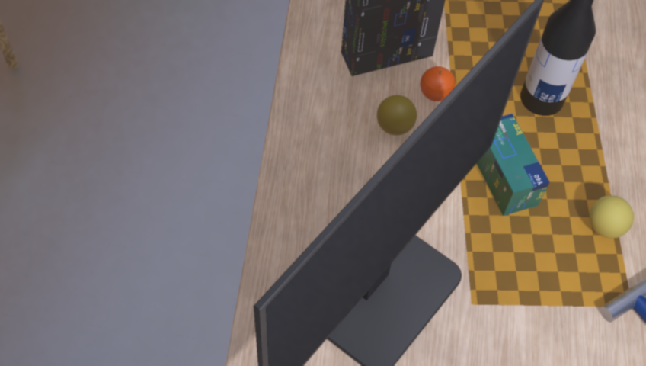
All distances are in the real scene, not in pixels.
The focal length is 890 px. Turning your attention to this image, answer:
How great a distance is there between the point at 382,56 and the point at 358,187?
249mm

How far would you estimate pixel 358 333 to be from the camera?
1.303m

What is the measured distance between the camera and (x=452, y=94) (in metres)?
1.015

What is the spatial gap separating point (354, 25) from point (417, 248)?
0.376m

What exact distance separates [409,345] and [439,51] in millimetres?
561

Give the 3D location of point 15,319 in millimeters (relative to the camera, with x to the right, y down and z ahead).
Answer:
(-709, 315, 2061)

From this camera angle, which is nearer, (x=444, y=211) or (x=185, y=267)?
(x=444, y=211)

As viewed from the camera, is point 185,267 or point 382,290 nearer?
point 382,290

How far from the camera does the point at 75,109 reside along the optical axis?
2.369 meters

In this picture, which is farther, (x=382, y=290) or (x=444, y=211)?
(x=444, y=211)

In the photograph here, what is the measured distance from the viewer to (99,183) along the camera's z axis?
2256 mm

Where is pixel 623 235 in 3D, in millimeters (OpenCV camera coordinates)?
(475, 84, 1415)

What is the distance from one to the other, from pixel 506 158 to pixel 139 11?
1.486m

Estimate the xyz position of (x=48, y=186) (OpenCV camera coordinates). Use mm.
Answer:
(-690, 9, 2246)

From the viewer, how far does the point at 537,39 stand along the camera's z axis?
1616 mm

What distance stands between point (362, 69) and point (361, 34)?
9.5 centimetres

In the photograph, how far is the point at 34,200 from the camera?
2224 mm

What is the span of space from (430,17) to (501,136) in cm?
23.9

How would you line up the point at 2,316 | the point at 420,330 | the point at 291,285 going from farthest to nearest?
the point at 2,316, the point at 420,330, the point at 291,285

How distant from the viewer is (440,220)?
55.77 inches

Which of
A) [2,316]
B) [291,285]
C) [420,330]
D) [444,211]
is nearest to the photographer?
[291,285]

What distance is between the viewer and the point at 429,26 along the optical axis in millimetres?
1508

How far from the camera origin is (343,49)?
156.3cm
